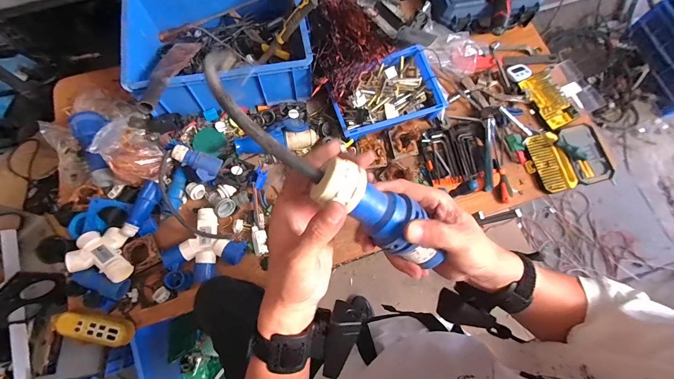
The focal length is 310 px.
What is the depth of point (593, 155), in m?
0.94
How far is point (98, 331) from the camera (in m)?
0.73
